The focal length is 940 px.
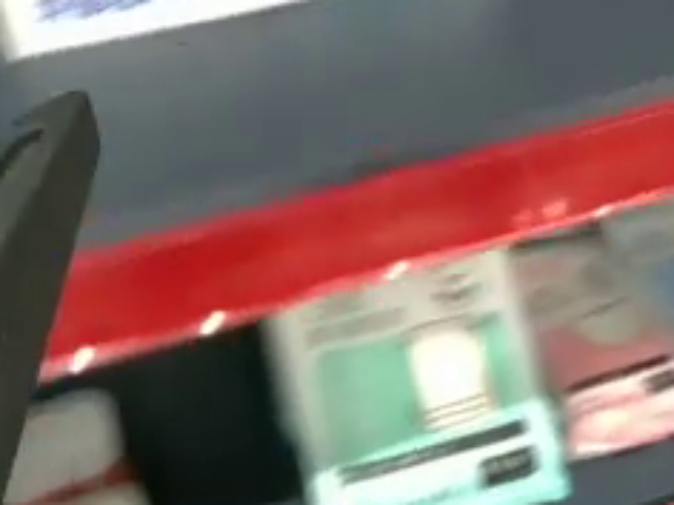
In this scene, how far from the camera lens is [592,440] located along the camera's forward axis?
2.242 feet

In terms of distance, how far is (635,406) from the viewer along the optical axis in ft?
2.26

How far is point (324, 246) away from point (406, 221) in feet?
0.10

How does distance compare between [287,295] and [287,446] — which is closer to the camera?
[287,295]

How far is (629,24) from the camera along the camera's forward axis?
384 mm

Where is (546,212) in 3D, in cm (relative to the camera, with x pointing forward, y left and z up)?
(35.5, -8.1, 1.5)

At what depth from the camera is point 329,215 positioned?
0.33m

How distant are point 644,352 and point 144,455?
14.78 inches

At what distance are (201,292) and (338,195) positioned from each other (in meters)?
0.06

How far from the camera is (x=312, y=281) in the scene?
34.5cm

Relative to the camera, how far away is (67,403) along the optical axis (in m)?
0.67

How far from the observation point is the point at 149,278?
0.33m

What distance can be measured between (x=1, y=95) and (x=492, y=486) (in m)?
0.42

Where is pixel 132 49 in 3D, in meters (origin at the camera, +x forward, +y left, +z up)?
(0.401, 0.085, 0.086)

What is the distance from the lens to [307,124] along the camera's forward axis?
1.161ft

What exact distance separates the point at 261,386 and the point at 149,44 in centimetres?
38.9

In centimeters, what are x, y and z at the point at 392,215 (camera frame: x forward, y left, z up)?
(33.9, -2.1, 1.3)

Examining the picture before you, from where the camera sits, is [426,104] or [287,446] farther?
[287,446]

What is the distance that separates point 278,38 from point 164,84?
53 mm

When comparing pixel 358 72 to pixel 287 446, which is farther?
pixel 287 446

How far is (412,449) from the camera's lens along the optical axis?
2.120 ft
